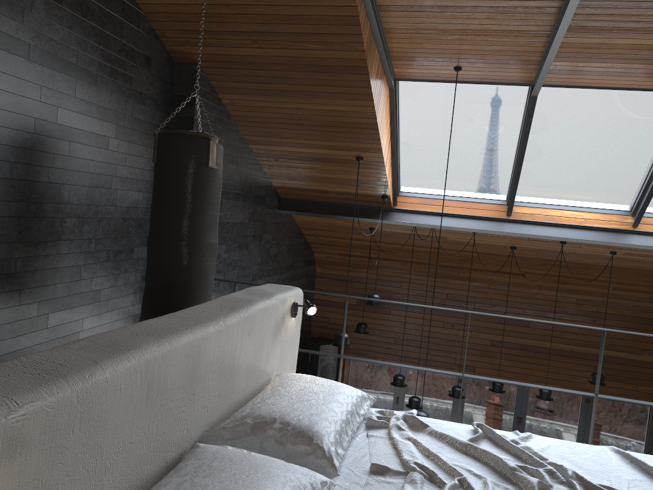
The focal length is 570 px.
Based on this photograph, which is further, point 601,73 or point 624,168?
point 624,168

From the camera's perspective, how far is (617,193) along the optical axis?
6066 millimetres

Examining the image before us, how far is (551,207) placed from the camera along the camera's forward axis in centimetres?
634

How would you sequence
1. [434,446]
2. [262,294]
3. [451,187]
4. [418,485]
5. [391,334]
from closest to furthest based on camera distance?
1. [418,485]
2. [434,446]
3. [262,294]
4. [451,187]
5. [391,334]

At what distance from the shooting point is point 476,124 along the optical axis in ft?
18.9

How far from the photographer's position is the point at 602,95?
205 inches

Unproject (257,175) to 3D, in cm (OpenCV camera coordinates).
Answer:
(-74, -74, 608)

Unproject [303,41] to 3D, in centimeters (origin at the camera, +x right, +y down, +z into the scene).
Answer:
(-17, -145, 405)

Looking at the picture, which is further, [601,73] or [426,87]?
[426,87]

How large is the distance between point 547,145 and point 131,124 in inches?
159

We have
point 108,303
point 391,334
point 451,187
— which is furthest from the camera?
point 391,334

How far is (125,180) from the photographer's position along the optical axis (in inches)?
159

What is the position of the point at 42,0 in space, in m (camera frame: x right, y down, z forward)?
(-1.54, -1.32, 3.07)

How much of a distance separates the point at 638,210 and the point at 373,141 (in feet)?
10.0

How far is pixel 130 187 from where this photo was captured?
412 centimetres

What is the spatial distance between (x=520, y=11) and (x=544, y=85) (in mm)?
1410

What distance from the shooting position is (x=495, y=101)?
550 centimetres

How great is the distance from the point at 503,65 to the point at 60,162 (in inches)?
140

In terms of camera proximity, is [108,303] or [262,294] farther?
[108,303]

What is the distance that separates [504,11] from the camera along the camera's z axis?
12.8 feet

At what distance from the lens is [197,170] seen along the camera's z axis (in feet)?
11.2

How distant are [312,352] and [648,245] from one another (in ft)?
12.9

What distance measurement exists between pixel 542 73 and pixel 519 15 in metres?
0.79
